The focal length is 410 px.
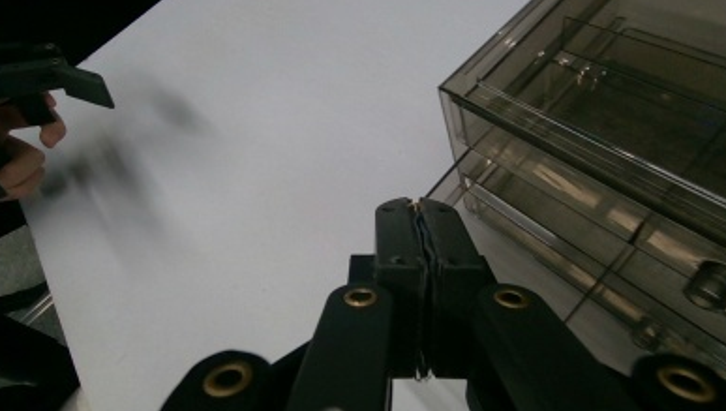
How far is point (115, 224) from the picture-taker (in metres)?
0.34

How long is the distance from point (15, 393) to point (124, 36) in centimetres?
41.9

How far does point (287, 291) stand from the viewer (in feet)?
0.84

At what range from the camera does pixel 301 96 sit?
33.6cm

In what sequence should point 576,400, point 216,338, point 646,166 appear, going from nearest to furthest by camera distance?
point 576,400
point 646,166
point 216,338

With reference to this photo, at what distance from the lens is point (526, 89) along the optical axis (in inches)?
7.23

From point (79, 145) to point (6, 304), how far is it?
4.315ft

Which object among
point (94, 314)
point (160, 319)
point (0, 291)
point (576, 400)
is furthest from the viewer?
point (0, 291)

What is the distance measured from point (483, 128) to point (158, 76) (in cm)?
39.4

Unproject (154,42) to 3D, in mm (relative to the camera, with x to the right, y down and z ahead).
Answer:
(-239, -187, 468)

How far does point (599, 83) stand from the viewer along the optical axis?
0.798 ft

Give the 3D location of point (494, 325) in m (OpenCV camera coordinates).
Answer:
(0.021, 0.019, 0.063)

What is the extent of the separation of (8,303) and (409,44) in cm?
162.0

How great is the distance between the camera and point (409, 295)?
0.08 metres

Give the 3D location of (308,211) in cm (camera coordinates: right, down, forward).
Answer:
(-3.7, 0.4, 27.9)

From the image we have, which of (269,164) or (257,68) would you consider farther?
(257,68)

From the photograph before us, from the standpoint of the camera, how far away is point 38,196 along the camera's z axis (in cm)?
39.6

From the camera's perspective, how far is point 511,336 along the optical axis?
6.0 cm

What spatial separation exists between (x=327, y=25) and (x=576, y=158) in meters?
0.30

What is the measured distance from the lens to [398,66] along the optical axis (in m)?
0.31

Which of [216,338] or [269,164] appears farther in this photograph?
[269,164]

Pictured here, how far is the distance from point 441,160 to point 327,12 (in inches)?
8.30

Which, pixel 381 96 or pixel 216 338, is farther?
pixel 381 96
